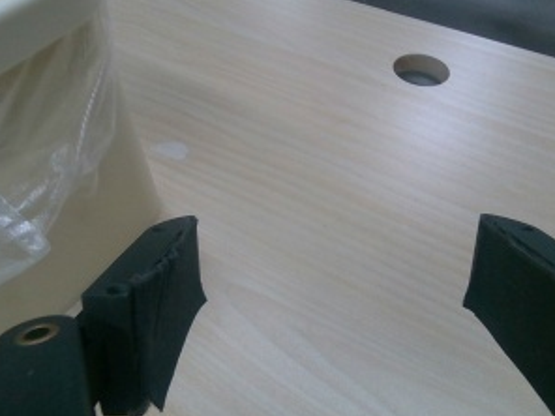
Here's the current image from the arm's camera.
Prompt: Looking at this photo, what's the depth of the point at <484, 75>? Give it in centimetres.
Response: 35.2 cm

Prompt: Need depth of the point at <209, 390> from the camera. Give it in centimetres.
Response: 20.2 cm

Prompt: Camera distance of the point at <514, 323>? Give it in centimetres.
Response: 7.9 cm

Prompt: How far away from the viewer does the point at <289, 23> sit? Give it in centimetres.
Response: 40.8 cm

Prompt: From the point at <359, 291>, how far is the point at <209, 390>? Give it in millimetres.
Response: 95 mm

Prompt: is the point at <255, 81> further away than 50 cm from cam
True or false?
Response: false

